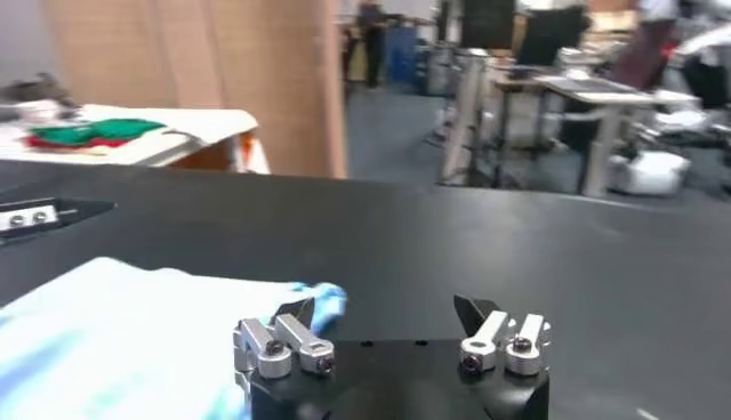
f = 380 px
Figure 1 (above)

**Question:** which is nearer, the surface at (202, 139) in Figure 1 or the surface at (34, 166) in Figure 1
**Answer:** the surface at (34, 166) in Figure 1

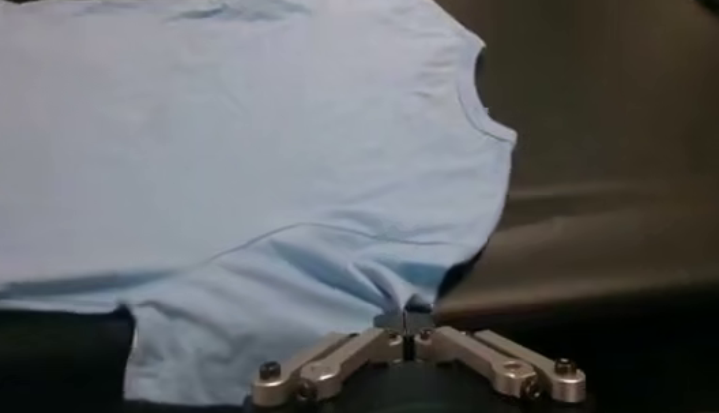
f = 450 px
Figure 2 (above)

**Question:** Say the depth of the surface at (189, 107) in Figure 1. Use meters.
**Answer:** 2.03 m

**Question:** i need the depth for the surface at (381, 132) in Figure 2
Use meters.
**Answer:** 0.37 m

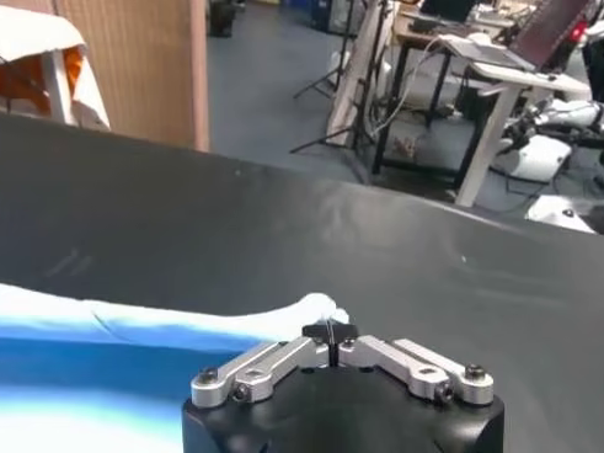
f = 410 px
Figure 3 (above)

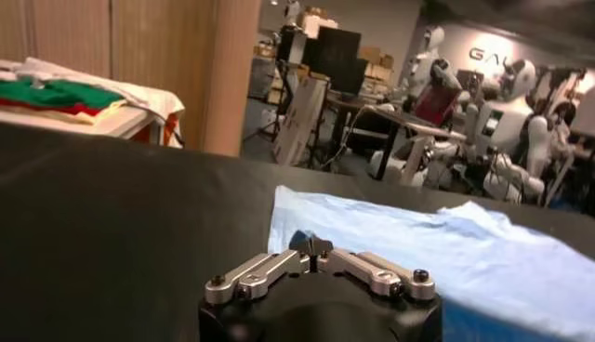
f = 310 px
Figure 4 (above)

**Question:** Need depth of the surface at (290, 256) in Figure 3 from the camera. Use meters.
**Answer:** 0.39 m

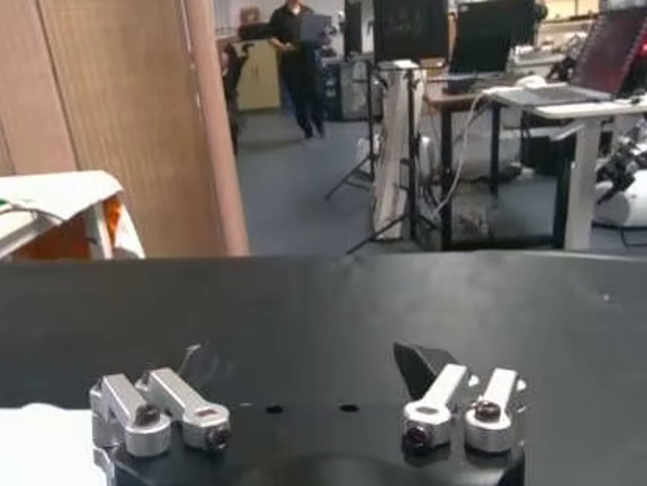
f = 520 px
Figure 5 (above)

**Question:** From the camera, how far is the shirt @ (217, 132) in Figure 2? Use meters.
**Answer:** 0.38 m

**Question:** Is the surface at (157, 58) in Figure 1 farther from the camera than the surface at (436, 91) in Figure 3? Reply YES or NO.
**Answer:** NO

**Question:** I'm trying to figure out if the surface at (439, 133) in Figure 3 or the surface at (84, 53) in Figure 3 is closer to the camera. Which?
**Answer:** the surface at (84, 53) in Figure 3

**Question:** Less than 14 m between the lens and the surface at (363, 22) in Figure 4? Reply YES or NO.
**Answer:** YES

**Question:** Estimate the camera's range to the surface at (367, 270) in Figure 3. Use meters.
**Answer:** 0.39 m

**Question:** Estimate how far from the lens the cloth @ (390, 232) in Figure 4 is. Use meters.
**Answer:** 0.46 m

